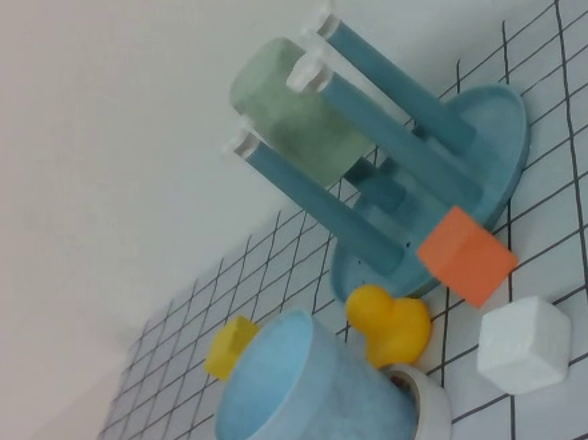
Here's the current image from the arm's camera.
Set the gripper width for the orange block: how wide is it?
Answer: 4.2 centimetres
